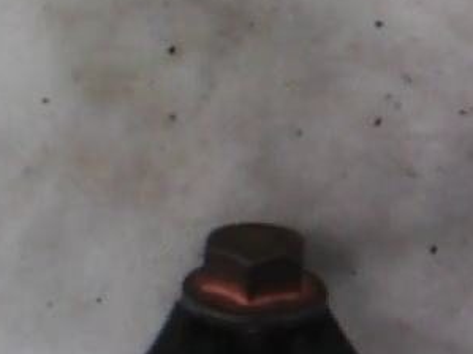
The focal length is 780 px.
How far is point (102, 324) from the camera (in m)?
0.119
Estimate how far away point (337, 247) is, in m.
0.117
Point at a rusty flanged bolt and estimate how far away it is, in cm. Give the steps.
Pixel: (252, 280)
Opposite edges: (190, 273), (310, 273)
Span in pixels = 310 - 190 = 120 px
Actual span ~ 1.7 cm
Distance = focal length * actual span / span in pixels = 780 * 1.7 / 120 = 11.1 cm
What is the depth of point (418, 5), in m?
0.111
